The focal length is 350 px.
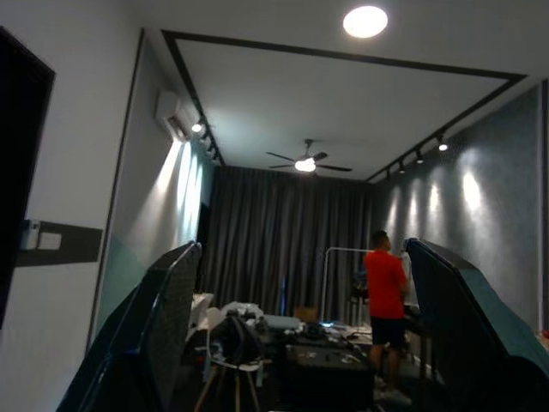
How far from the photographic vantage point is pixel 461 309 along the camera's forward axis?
0.257 ft

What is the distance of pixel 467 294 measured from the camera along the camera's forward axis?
0.254 feet

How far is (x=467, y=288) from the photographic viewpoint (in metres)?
0.078

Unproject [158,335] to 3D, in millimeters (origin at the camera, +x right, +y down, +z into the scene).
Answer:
(-25, 29, 75)

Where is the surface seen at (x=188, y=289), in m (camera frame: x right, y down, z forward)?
(-0.025, 0.025, 0.100)

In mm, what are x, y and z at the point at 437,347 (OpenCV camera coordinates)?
(42, 38, 89)

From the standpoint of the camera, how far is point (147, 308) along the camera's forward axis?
7.6cm

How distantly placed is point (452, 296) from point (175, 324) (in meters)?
0.068

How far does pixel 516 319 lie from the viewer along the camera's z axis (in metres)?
0.072

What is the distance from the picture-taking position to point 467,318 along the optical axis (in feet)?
0.249

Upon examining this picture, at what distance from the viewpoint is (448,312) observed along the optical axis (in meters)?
0.084

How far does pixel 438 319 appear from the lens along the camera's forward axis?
8.8 centimetres

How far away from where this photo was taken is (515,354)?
0.064 metres
